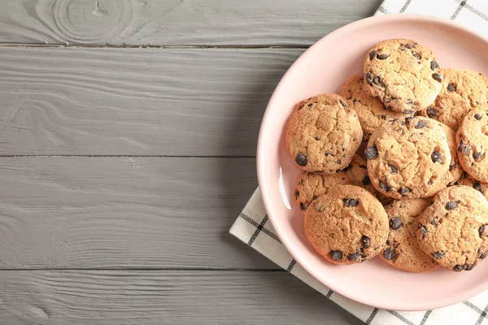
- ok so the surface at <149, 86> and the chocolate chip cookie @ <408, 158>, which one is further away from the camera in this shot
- The surface at <149, 86>
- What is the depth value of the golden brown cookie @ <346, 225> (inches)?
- 22.7 inches
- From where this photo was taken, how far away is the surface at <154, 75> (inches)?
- 25.7 inches
